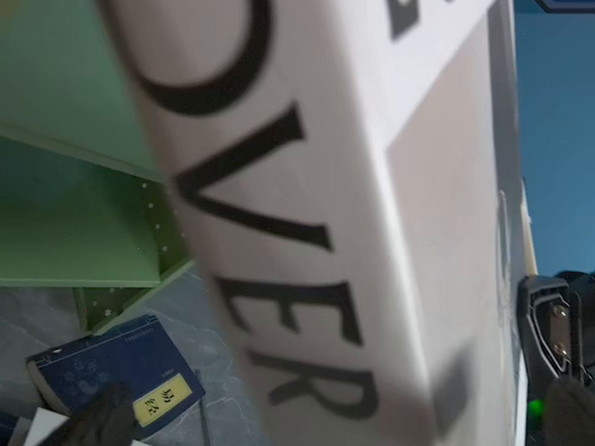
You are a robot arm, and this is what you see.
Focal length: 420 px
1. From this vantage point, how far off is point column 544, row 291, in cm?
Point column 544, row 291 sits about 24.2 cm away.
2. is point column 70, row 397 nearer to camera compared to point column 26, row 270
no
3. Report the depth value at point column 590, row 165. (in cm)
I'd estimate 72.0 cm.
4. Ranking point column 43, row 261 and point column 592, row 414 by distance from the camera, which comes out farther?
Point column 43, row 261 is farther.
